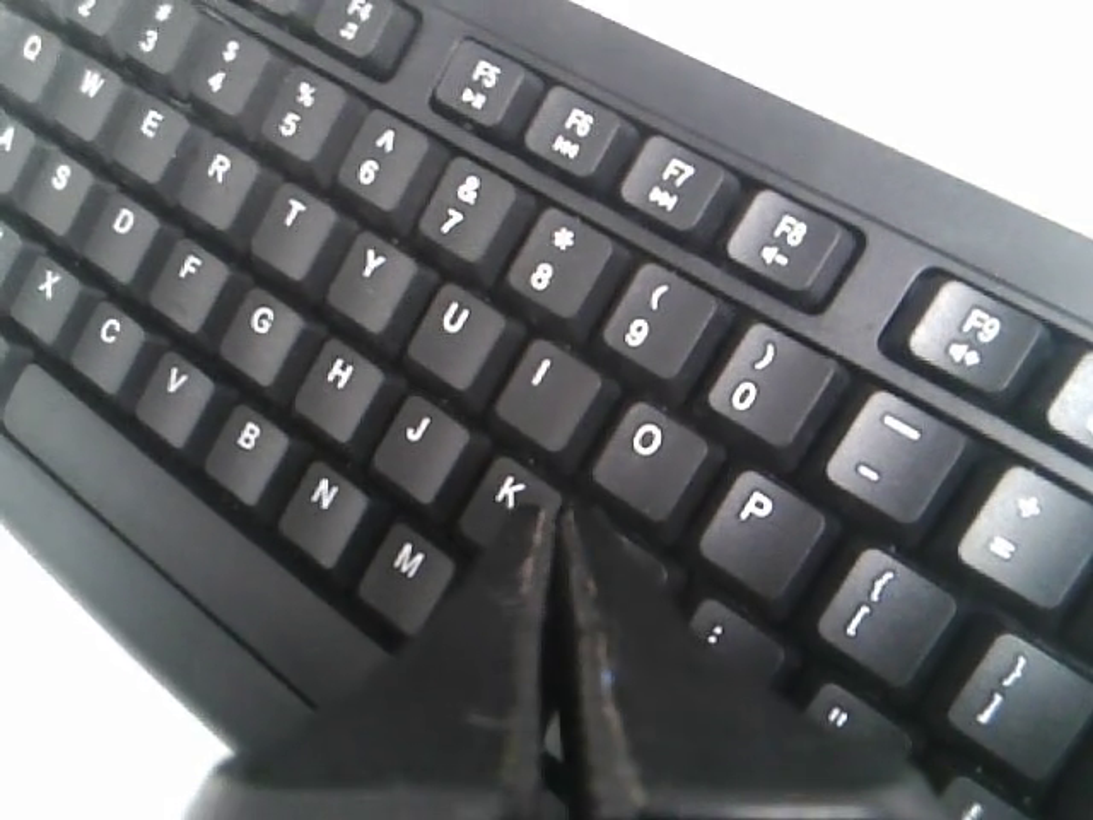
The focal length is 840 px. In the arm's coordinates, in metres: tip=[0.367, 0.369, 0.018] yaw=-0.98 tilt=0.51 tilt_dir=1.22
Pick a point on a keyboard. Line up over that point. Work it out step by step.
Keyboard: at (366, 281)
Going straight down, the gripper lands at: (576, 597)
Gap right in the picture ≈ -0.040 m
Gap up in the picture ≈ 0.051 m
Picture right, in the arm's axes = (cos(yaw), sin(yaw)) = (cos(-0.98), sin(-0.98)) = (0.557, -0.830)
Picture up, in the arm's axes = (-sin(yaw), cos(yaw)) = (0.830, 0.557)
Move = gap right · picture right + gap up · picture up = -0.040 · (0.557, -0.830) + 0.051 · (0.830, 0.557) = (0.020, 0.062) m
Goal = tip + move = (0.367, 0.369) + (0.020, 0.062) = (0.387, 0.431) m
Length of the move = √(0.020² + 0.062²) = 0.065 m
Already lined up (within 0.02 m)? 0.065 ≥ 0.02, so no
